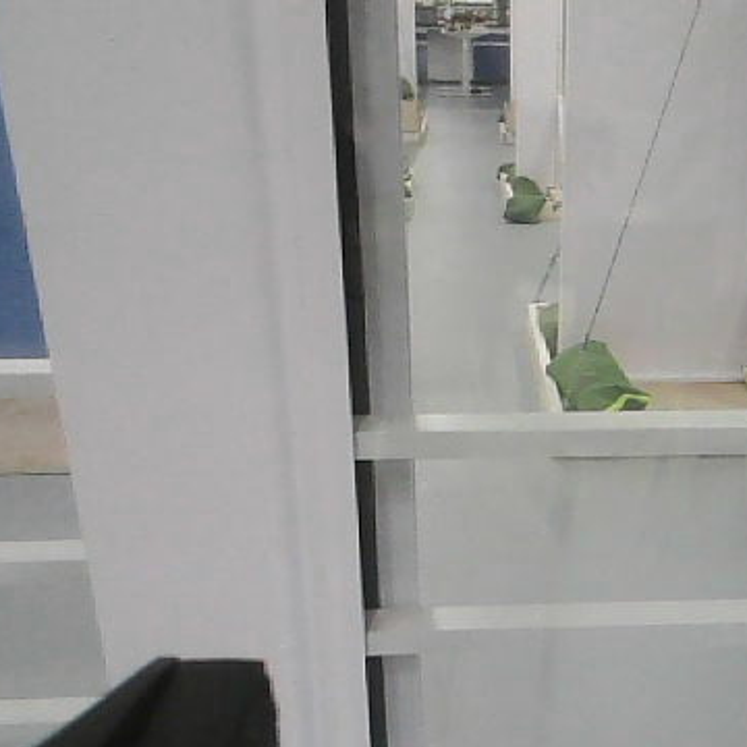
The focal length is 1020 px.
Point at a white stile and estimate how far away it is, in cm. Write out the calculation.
Pixel: (196, 416)
Opposite edges: (76, 506), (354, 484)
Size in pixels = √((354 - 76)² + (506 - 484)²) = 279 px
True size ≈ 8.2 cm
Distance from the camera = focal length · true size / size in pixels = 1020 · 8.2 / 279 = 30.0 cm
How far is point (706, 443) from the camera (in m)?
0.321
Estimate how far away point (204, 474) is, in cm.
29.4
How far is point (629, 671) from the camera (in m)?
0.344
